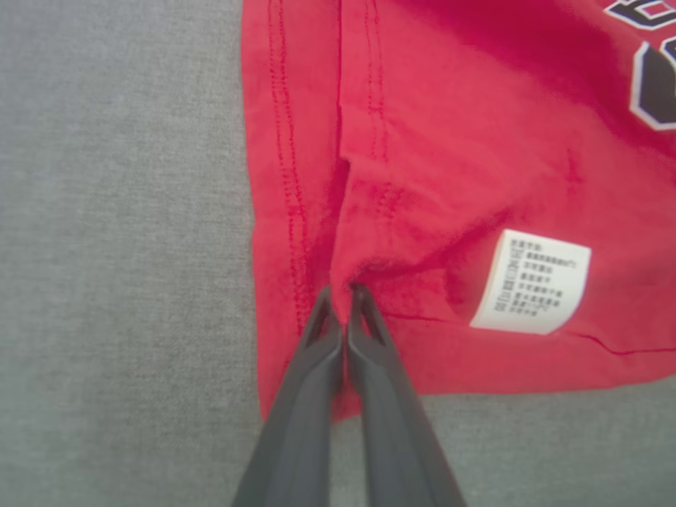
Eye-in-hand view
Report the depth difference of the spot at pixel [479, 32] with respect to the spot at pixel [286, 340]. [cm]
6.1 cm
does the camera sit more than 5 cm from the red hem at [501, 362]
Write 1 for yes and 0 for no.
1
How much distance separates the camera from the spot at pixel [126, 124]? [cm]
12.4 cm
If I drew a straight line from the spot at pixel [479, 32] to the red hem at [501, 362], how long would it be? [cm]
15.3 cm
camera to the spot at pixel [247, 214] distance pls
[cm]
11.8 cm
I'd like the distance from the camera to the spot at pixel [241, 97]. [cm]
13.7 cm
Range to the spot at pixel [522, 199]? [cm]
13.4 cm
